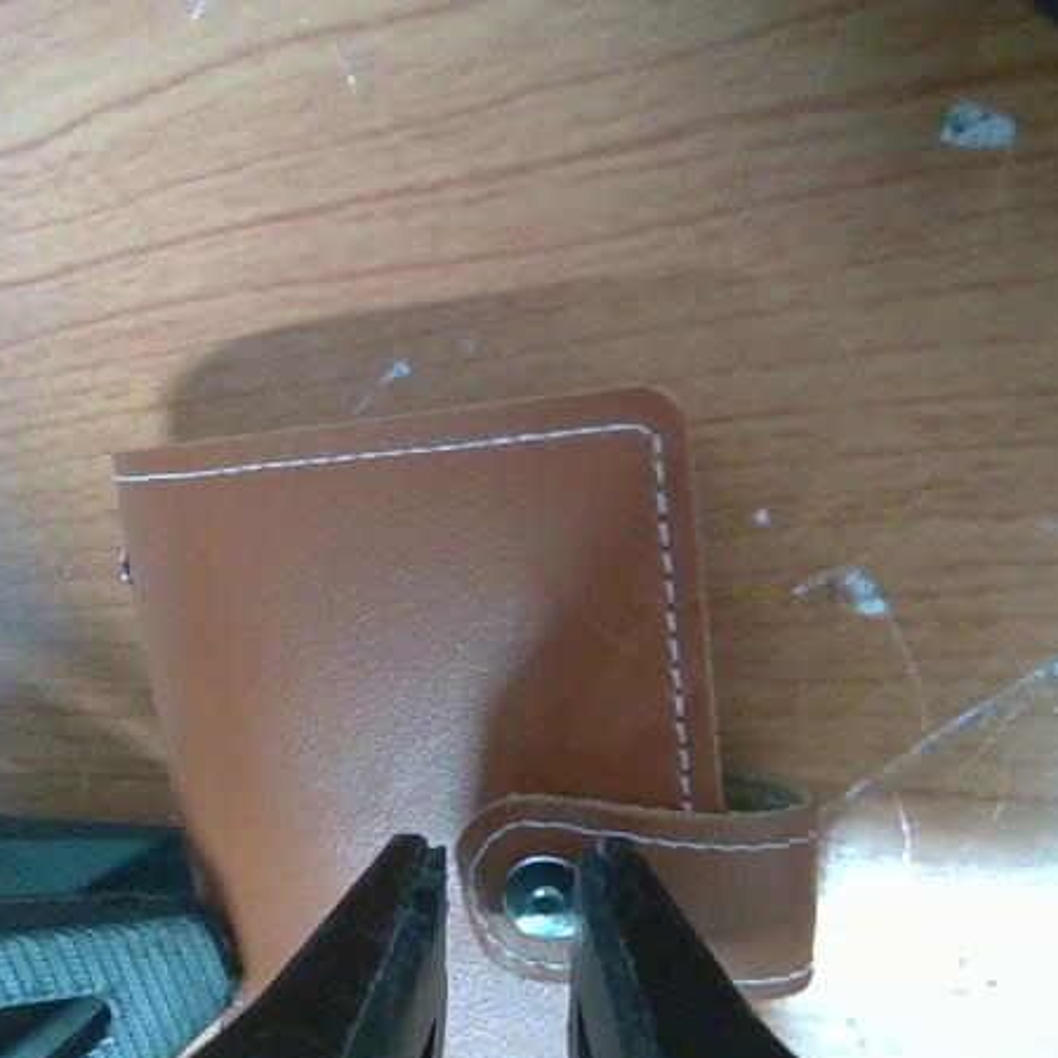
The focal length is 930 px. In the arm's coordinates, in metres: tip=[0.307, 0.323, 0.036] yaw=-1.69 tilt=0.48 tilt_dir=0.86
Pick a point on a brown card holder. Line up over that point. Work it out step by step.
Brown card holder: at (425, 625)
Going straight down, the gripper lands at: (561, 823)
Offset right in the picture ~ -0.018 m
Offset up in the picture ~ 0.021 m
Picture right, in the arm's axes = (cos(yaw), sin(yaw)) = (cos(-1.69), sin(-1.69)) = (-0.119, -0.993)
Picture up, in the arm's axes = (-sin(yaw), cos(yaw)) = (0.993, -0.119)
Move = offset right * picture right + offset up * picture up = -0.018 * (-0.119, -0.993) + 0.021 * (0.993, -0.119) = (0.023, 0.015) m
New position = tip + move = (0.307, 0.323) + (0.023, 0.015) = (0.330, 0.338) m
Length of the move = sqrt(0.023**2 + 0.015**2) = 0.027 m
Lined up before moving (within 0.02 m)? 0.027 >= 0.02, so no
